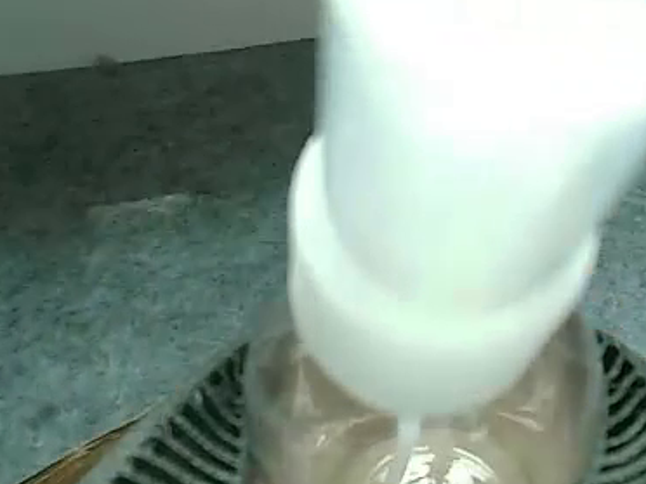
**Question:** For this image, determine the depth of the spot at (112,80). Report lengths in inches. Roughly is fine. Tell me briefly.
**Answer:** 14 in.

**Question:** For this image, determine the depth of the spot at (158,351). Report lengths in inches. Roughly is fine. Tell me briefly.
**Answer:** 10 in.

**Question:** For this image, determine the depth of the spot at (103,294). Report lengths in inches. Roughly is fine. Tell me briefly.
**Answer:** 11 in.

